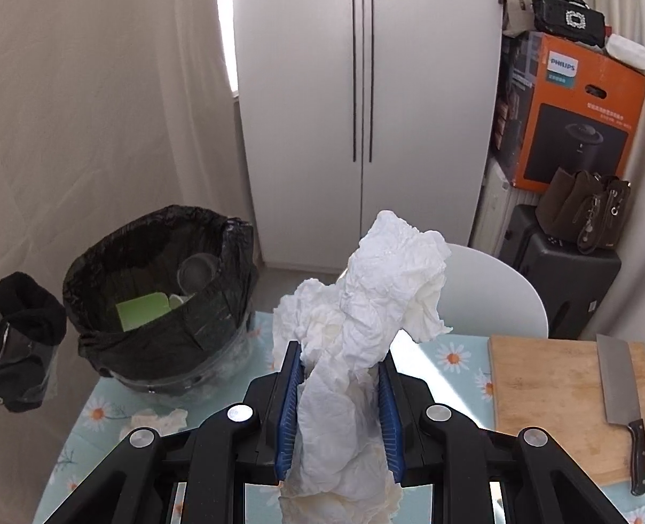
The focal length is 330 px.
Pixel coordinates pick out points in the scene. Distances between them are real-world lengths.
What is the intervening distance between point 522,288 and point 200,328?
18.92 inches

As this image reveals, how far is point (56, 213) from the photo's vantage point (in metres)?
0.50

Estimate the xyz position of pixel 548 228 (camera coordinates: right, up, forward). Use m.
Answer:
(0.678, 0.107, 0.820)

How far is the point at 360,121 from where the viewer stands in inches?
45.61

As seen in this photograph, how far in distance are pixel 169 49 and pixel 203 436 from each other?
100.9 cm

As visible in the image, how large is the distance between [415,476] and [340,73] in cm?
123.6

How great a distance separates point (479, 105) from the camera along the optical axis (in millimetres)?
1006

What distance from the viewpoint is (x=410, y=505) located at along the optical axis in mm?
283

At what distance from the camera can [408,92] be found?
1047 millimetres

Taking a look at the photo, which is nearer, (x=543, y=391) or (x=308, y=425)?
(x=308, y=425)

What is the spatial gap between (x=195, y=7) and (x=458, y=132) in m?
1.03

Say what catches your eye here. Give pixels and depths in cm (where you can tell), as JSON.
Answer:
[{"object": "white chair", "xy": [494, 289], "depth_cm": 49.1}, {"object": "wooden cutting board", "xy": [558, 396], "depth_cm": 34.3}, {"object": "large crumpled white tissue", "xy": [366, 332], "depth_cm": 9.1}, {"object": "clear cup", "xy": [197, 274]}, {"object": "cleaver", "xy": [622, 406]}]

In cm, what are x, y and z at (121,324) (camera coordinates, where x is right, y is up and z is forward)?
(-30.4, -9.1, 42.4)

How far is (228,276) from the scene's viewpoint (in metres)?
0.32

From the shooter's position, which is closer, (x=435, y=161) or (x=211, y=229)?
(x=211, y=229)

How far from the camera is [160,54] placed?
27.30 inches

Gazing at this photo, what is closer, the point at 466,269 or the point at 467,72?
the point at 466,269

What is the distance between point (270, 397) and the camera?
8.7 cm
